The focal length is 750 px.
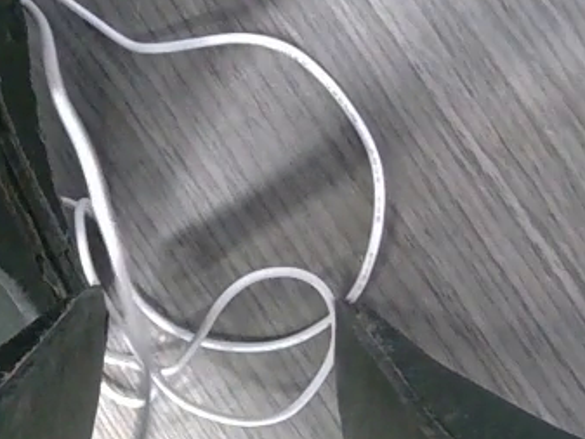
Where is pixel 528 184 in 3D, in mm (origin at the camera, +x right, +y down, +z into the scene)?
(42, -6, 137)

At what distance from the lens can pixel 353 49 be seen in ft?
0.468

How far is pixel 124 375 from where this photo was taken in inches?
6.91

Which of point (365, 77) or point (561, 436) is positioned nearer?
point (561, 436)

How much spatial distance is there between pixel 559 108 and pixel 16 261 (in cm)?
9.8

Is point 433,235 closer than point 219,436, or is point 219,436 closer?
point 433,235

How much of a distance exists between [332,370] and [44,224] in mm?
66

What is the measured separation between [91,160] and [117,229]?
0.017 m

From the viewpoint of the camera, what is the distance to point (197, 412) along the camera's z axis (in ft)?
0.558

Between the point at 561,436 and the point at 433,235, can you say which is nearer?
the point at 561,436

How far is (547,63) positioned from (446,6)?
0.066ft

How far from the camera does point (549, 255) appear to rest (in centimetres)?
13.9

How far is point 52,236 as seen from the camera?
14.2 cm

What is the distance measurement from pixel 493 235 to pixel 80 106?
91mm

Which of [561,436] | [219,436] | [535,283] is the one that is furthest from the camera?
[219,436]

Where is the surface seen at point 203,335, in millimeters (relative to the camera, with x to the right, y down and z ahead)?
(-20, 26, 165)

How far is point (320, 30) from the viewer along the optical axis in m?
0.144

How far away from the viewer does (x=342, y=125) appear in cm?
14.6

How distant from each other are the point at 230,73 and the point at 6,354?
0.073m

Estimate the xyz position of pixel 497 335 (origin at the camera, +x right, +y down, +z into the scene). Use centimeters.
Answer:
(3.8, 2.2, 14.5)

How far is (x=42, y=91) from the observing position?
0.547 feet

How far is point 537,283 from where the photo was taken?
0.141 metres

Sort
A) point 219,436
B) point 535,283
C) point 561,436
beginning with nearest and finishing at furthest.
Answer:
1. point 561,436
2. point 535,283
3. point 219,436
